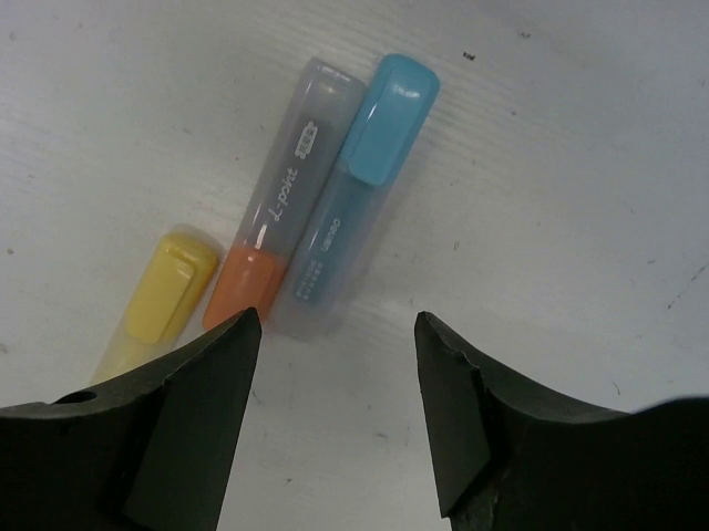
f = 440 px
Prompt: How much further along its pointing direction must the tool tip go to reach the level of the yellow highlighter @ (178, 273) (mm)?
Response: 24mm.

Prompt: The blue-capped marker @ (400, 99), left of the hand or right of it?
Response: Right.

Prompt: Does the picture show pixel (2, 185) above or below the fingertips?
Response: Above.

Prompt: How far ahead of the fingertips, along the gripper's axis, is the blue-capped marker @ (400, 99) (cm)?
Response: 6cm.

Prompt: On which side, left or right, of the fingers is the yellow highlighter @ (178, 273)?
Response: Left.

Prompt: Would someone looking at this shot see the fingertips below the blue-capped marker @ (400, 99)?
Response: Yes.

